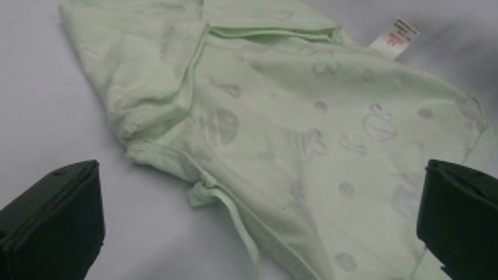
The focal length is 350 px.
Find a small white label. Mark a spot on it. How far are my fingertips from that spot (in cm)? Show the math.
Where the fingertips would meet: pixel (251, 178), depth: about 11.4 cm
Small white label: pixel (394, 35), depth: about 26.6 cm
Forward = object depth - fingertip depth = 26.6 - 11.4 = 15.2 cm
Right of the fingertips: about 12.1 cm
Down from the fingertips: about -9.8 cm
Distance = sqrt(forward^2 + right^2 + down^2) = sqrt(15.2^2 + 12.1^2 + (-9.8)^2) = 21.8 cm
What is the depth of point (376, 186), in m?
0.181
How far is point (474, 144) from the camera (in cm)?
21.5
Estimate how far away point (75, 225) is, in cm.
7.7
